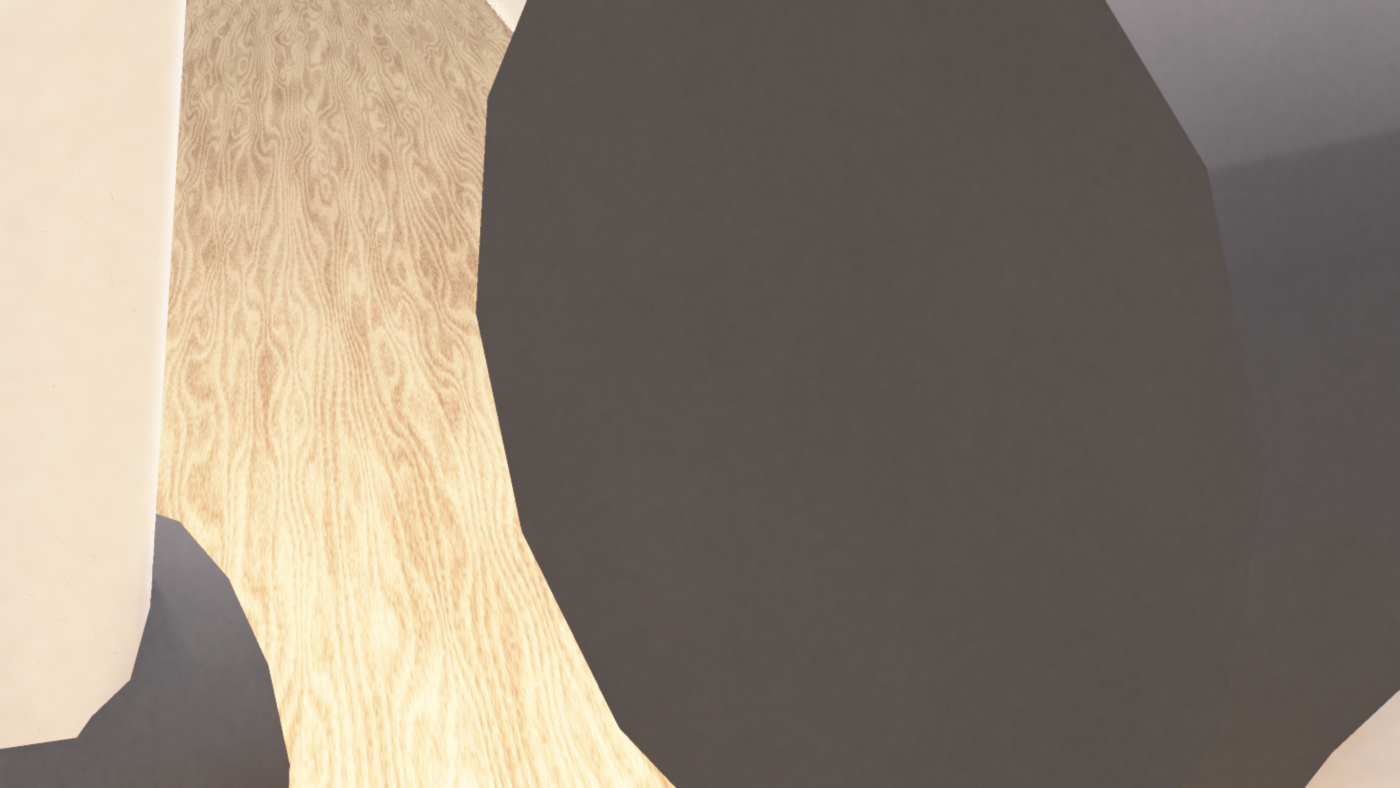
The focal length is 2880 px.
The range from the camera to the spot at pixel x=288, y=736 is one hundred two centimetres.
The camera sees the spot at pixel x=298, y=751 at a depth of one hundred one centimetres.
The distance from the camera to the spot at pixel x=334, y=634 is one hundred fourteen centimetres.
